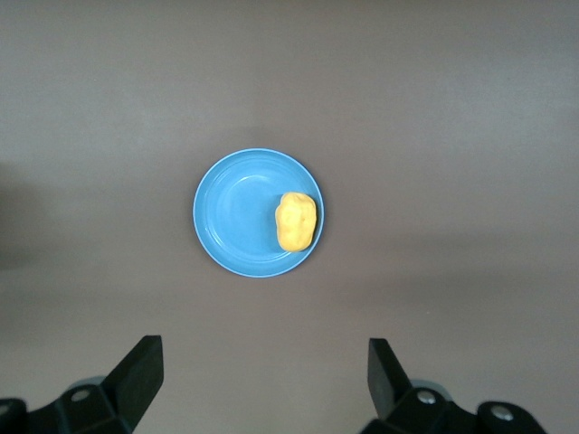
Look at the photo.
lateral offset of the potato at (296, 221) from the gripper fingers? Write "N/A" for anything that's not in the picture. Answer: 21 mm right
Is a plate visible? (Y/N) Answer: Y
